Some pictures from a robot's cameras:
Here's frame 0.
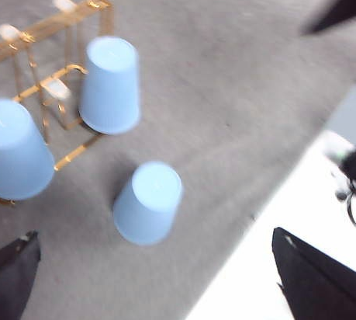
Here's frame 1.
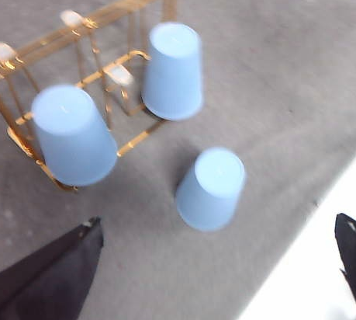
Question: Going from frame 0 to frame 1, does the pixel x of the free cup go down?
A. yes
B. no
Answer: B

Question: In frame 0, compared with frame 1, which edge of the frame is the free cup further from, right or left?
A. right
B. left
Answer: A

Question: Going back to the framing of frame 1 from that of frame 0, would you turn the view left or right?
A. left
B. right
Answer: A

